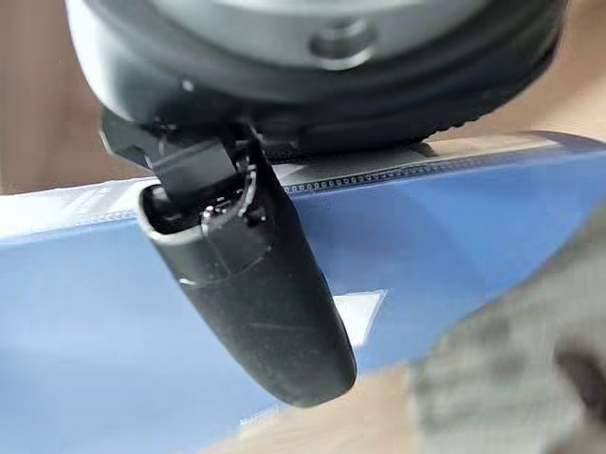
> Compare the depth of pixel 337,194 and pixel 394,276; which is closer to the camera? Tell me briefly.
It looks like pixel 337,194 is nearer.
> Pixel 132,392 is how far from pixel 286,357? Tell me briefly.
Just about 119 millimeters.
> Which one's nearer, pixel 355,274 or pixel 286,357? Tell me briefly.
That's pixel 286,357.
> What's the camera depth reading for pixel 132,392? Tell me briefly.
About 143 millimeters.
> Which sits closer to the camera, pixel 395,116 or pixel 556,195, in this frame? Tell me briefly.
Pixel 395,116 is closer to the camera.
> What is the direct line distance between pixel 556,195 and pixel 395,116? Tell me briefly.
Just about 107 millimeters.
